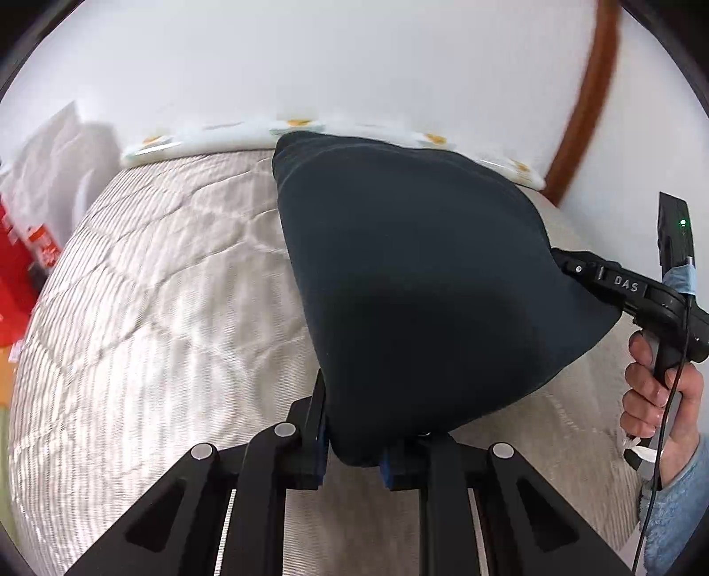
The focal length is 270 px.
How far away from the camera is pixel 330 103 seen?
37.0cm

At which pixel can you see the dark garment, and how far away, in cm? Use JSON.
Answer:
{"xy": [412, 284], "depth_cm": 10.5}

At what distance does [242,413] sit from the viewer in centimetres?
13.7

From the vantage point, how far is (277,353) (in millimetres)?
164

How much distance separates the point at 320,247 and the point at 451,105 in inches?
19.39

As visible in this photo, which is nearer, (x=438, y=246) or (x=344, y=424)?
(x=344, y=424)

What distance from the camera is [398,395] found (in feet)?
0.281

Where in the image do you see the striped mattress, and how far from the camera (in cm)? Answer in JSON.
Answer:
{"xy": [169, 319], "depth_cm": 16.3}

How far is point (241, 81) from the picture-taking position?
11.74 inches

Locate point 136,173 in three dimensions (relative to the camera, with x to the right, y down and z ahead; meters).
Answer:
(-0.330, -0.204, 0.290)

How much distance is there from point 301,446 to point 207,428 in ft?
0.289

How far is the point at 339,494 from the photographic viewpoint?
11.9 cm

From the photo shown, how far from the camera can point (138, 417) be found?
117mm

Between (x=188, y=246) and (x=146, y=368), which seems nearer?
(x=146, y=368)

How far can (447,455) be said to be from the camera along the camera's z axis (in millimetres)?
66

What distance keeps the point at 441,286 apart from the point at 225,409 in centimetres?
13.1

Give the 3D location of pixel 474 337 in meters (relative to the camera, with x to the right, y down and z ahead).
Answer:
(0.049, 0.013, 0.097)

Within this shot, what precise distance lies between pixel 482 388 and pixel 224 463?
0.300 feet

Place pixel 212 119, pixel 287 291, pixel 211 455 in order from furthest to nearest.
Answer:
pixel 212 119
pixel 287 291
pixel 211 455
